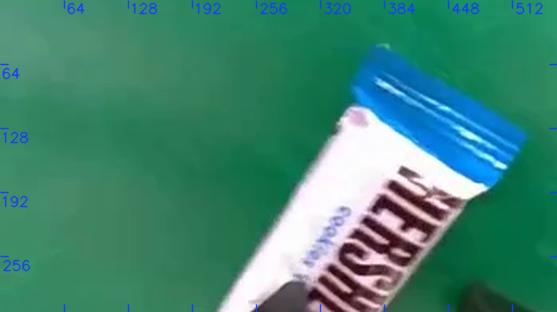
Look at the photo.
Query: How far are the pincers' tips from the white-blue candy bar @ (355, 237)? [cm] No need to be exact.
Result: 2 cm.
